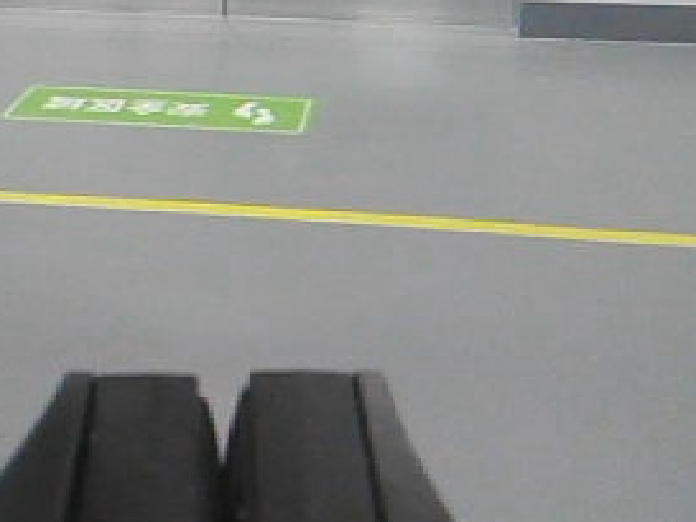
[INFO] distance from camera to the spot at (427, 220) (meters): 2.66
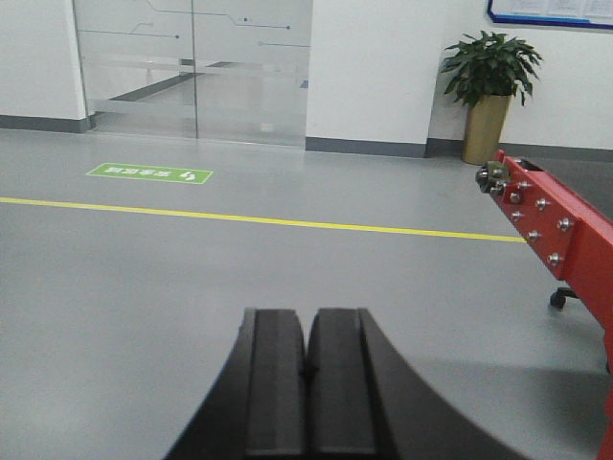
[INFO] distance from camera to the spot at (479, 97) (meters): 3.70
